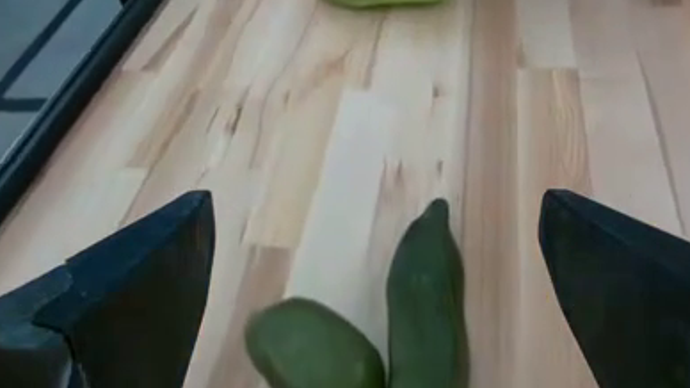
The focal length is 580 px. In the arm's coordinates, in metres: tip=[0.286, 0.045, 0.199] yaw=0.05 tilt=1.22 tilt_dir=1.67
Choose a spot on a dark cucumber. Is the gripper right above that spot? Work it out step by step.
Dark cucumber: pixel (424, 310)
Where the gripper would land: below the picture
Error right in the picture ≈ 0.012 m
Error up in the picture ≈ 0.084 m
Picture right, in the arm's axes = (cos(yaw), sin(yaw)) = (cos(0.05), sin(0.05)) = (0.999, 0.050)
Picture up, in the arm's axes = (-sin(yaw), cos(yaw)) = (-0.050, 0.999)
Move = error right × picture right + error up × picture up = 0.012 × (0.999, 0.050) + 0.084 × (-0.050, 0.999) = (0.008, 0.085) m
New position = tip + move = (0.286, 0.045) + (0.008, 0.085) = (0.294, 0.130) m
Length of the move = √(0.008² + 0.085²) = 0.085 m
Lined up (within 0.02 m)? 0.085 ≥ 0.02, so no
